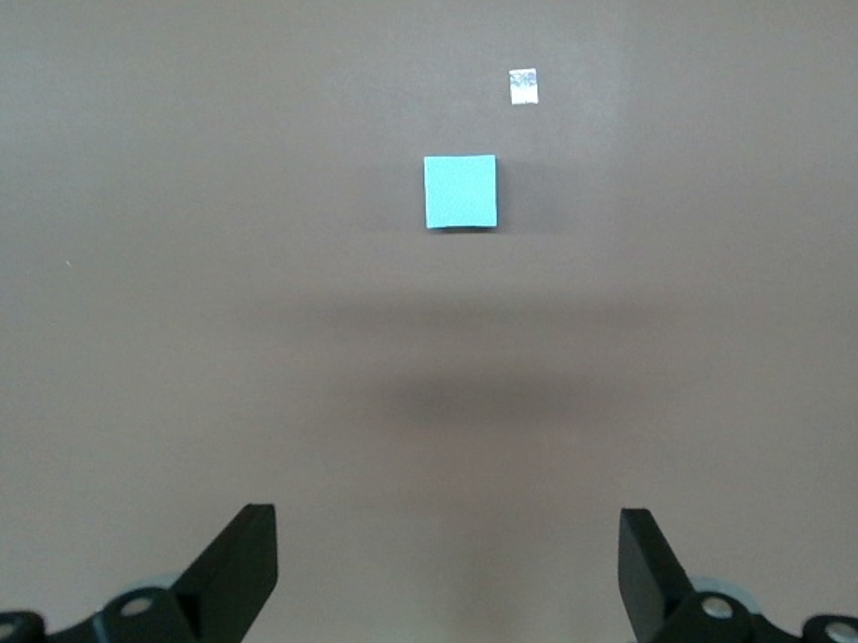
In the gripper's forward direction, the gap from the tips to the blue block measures 351 mm.
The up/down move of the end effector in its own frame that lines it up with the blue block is 131 mm up.
